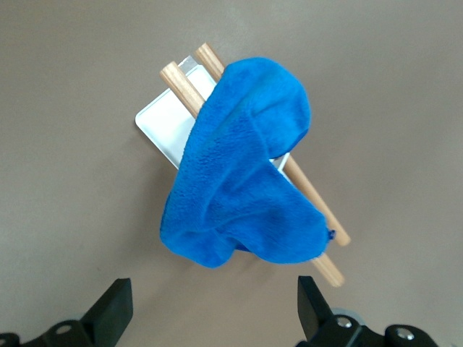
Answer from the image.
left-right and up-down from the gripper axis to the towel near (242,180) (inches; count right and up as positive) = 0.6, 2.3
gripper approach distance the towel near (242,180) (inches) = 1.2
